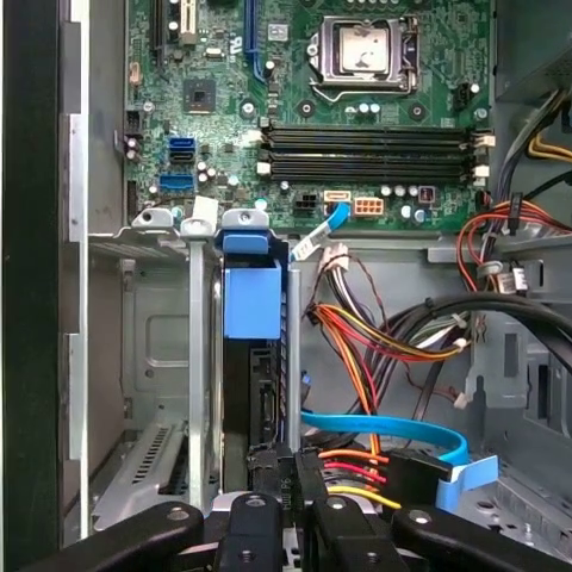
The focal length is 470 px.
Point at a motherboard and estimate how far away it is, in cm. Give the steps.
Position in the image: (286, 107)
Opposite edges: (125, 116), (487, 116)
Apparent size = 487 - 125 = 362 px
Real size ≈ 24.4 cm
Depth = focal length · real size / apparent size = 470 · 24.4 / 362 = 31.7 cm
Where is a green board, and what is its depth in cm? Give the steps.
Position in the image: (455, 26)
Opposite edges: (140, 115), (484, 115)
Apparent size = 484 - 140 = 344 px
Real size ≈ 23.4 cm
Depth = focal length · real size / apparent size = 470 · 23.4 / 344 = 32.0 cm
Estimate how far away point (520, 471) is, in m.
0.287
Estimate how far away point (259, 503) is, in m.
0.114
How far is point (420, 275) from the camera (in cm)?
33.2
